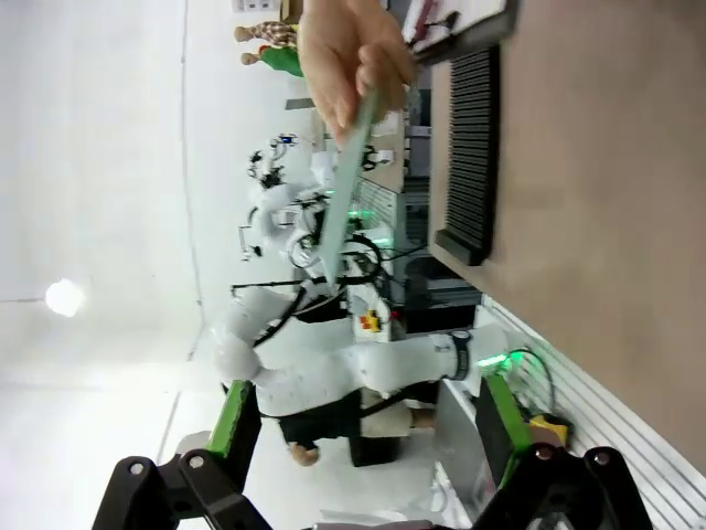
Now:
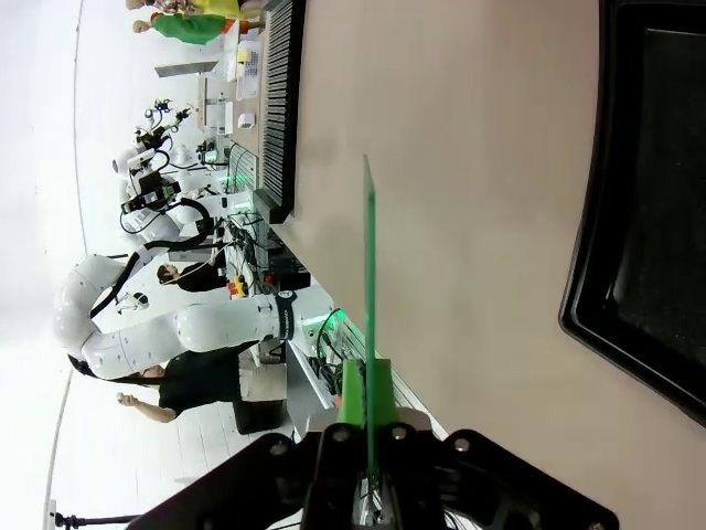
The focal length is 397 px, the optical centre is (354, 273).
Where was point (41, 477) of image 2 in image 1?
hidden
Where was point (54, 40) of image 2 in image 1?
[160, 72]
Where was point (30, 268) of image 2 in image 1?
[137, 292]
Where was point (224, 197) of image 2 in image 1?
[361, 232]
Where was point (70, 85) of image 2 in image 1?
[179, 116]
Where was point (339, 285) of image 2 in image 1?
[559, 329]
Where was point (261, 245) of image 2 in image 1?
[399, 281]
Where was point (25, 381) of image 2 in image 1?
[128, 400]
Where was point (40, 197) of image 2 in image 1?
[150, 223]
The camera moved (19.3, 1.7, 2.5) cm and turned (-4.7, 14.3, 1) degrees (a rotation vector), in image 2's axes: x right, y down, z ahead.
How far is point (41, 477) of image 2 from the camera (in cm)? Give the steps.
In image 1: hidden, so can't triangulate
Estimated depth ≈ 215.6 cm
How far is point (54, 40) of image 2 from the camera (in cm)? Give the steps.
In image 1: (160, 72)
Lens distortion: too large to triangulate
Estimated depth ≈ 314.0 cm
